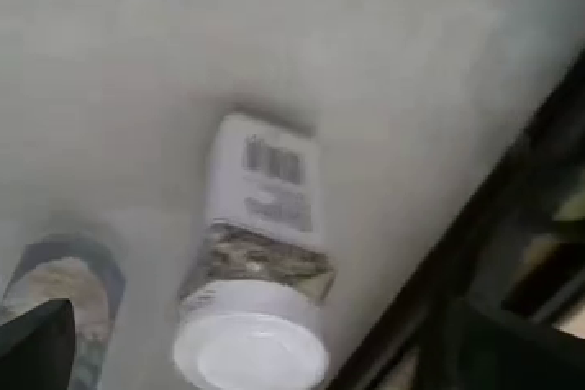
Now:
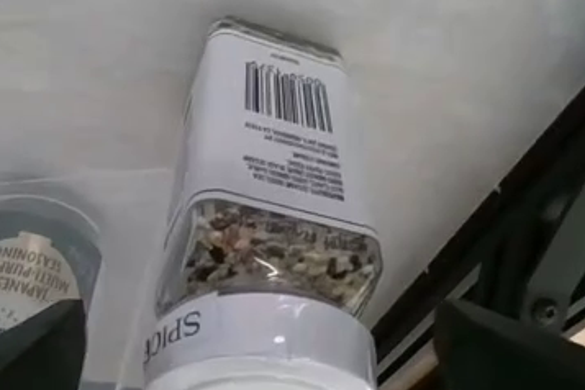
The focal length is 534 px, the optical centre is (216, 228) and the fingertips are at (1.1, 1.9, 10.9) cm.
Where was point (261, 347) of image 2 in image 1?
[253, 309]
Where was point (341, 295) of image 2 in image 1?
[307, 289]
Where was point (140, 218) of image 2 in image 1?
[158, 252]
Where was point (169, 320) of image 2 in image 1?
[191, 298]
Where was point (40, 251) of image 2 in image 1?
[81, 271]
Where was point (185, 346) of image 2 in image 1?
[204, 308]
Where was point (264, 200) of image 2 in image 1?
[256, 227]
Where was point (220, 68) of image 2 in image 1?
[228, 141]
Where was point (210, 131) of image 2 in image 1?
[220, 182]
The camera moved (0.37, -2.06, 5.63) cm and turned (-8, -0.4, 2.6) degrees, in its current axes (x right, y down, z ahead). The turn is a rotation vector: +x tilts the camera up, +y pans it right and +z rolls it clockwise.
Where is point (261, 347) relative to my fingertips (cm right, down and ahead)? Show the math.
Same point in image 1: (253, 309)
Lens distortion: small
Corrected for the turn = (253, 309) rotated by (8, 0.4, -2.6) degrees = (258, 232)
Parallax in y = 232 - 347 = -115 px
Pixels from centre = 232 - 228 = 4 px
Depth = (focal length * move down - pixels from centre * move ahead) / parallax = (534 * (-2.06) - 4 * 5.63) / (-115) = (-1100.04 - 22.52) / (-115) = -1122.56 / (-115) = 9.8 cm
Right of the camera = (x - centre x) * depth / focal length = (261 - 216) * 9.8 / 534 = 0.8 cm
Down from the camera = (y - centre y) * depth / focal length = (347 - 228) * 9.8 / 534 = 2.2 cm
Offset = (right, down, depth) - fingertips = (0.8, 2.2, 9.8) - (1.1, 1.9, 10.9) = (-0.3, 0.3, -1.1) cm
Would the fingertips close on that exact spot? yes
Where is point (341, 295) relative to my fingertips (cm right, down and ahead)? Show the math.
Same point in image 1: (307, 289)
Lens distortion: small
Corrected for the turn = (307, 289) rotated by (8, 0.4, -2.6) degrees = (311, 210)
Parallax in y = 210 - 295 = -85 px
Pixels from centre = 210 - 228 = -18 px
Depth = (focal length * move down - pixels from centre * move ahead) / parallax = (534 * (-2.06) - (-18) * 5.63) / (-85) = (-1100.04 - (-101.34)) / (-85) = -998.7 / (-85) = 11.7 cm
Right of the camera = (x - centre x) * depth / focal length = (341 - 216) * 11.7 / 534 = 2.7 cm
Down from the camera = (y - centre y) * depth / focal length = (295 - 228) * 11.7 / 534 = 1.5 cm
Offset = (right, down, depth) - fingertips = (2.7, 1.5, 11.7) - (1.1, 1.9, 10.9) = (1.6, -0.4, 0.8) cm
Would the fingertips close on that exact spot? maybe
